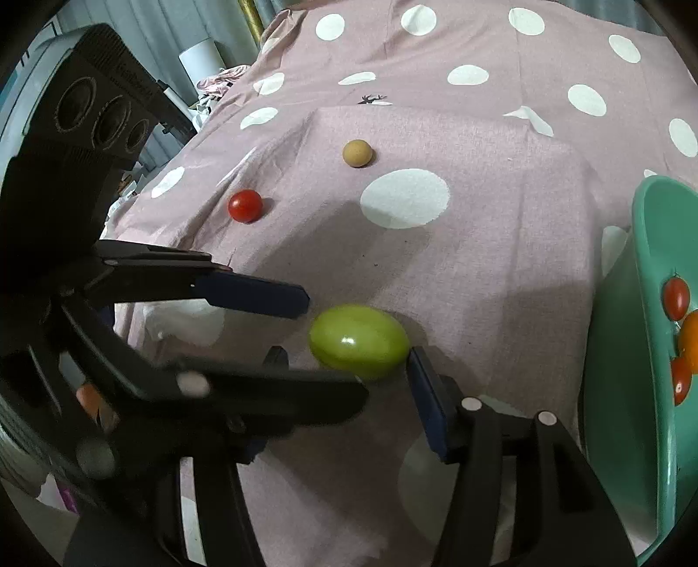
The camera sees the surface at x=282, y=472 at a depth of ten centimetres.
The depth of the surface at x=231, y=278 is twelve centimetres.
Between the surface at x=459, y=382 and the surface at x=391, y=257, the one closer to the camera is the surface at x=459, y=382.
Between the surface at x=557, y=395 and the surface at x=324, y=258, the one that lies farther from the camera is the surface at x=324, y=258.
In camera coordinates, the surface at x=289, y=259 has a depth of nineteen centimetres.
A straight line from the surface at x=459, y=382 to the surface at x=324, y=258 would be twelve centimetres long.
The distance separating the surface at x=391, y=257 and the surface at x=282, y=472 is roughly fourteen centimetres.
